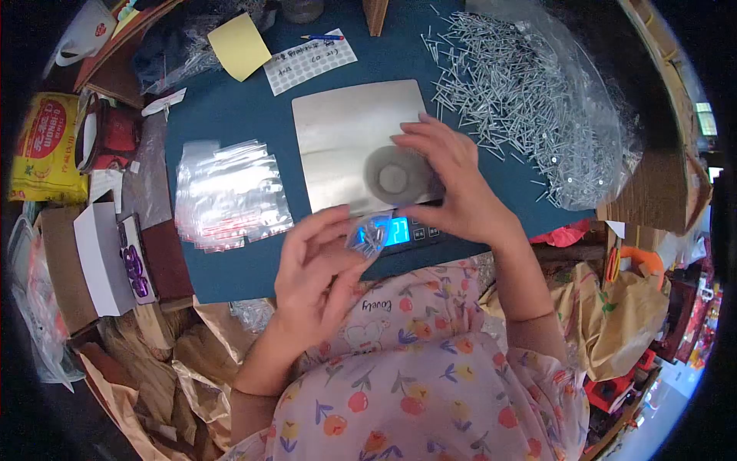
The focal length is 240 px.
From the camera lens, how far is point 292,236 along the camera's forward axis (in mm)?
173

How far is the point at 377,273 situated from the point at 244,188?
0.228 metres

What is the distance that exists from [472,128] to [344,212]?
0.242m

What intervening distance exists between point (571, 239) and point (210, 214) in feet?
2.791

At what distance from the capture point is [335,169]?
264mm

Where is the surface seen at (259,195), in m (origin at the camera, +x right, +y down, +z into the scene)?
(-0.144, -0.044, 0.287)

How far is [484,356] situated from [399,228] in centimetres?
18.9

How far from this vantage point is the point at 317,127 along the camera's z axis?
253 millimetres

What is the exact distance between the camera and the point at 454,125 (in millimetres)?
300

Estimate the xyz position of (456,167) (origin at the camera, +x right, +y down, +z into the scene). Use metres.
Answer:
(0.080, -0.056, 0.199)

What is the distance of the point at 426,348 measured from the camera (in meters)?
0.240

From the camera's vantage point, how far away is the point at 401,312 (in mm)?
315

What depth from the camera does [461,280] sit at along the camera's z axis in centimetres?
36.8

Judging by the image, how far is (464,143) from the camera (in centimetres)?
22.3

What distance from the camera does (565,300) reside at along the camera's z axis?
0.483 meters

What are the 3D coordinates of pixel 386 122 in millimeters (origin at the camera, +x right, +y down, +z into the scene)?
(21, -127, 262)
